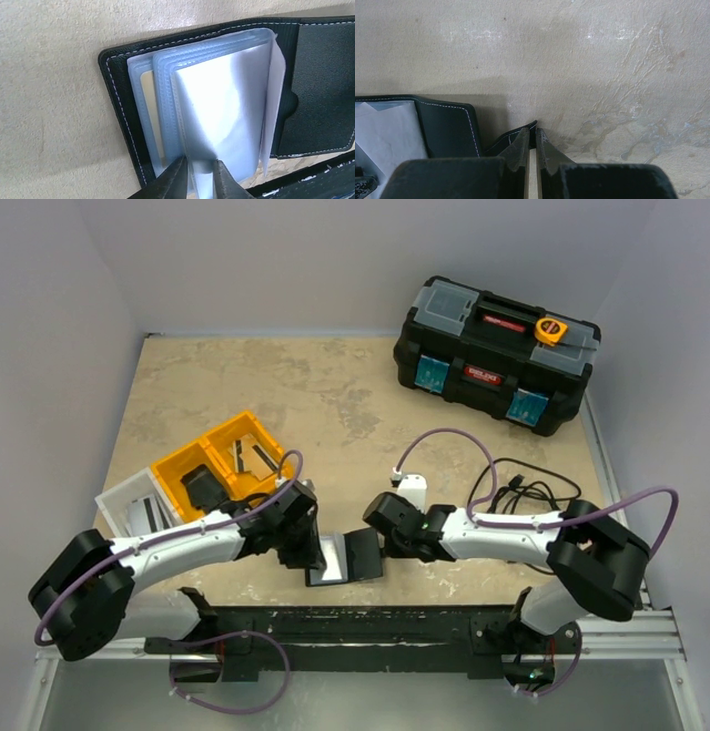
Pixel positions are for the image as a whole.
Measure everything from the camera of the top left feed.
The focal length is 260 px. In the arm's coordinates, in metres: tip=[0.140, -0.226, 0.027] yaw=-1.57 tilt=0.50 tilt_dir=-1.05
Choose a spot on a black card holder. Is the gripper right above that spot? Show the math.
Black card holder: at (340, 77)
Spot straight below the gripper: (195, 158)
Offset right in the image ≈ 0.087 m
Offset up in the image ≈ 0.040 m
Image right, in the arm's axes = (cos(yaw), sin(yaw)) = (cos(-1.57), sin(-1.57)) = (0.001, -1.000)
Image up, in the arm's axes = (-sin(yaw), cos(yaw)) = (1.000, 0.001)
Move = offset right × image right + offset up × image up = 0.087 × (0.001, -1.000) + 0.040 × (1.000, 0.001) = (0.040, -0.087) m
Goal = tip + move = (0.140, -0.226) + (0.040, -0.087) = (0.180, -0.313) m
Length of the move = √(0.040² + (-0.087)²) = 0.096 m
Lined up (within 0.02 m)? 0.096 ≥ 0.02, so no
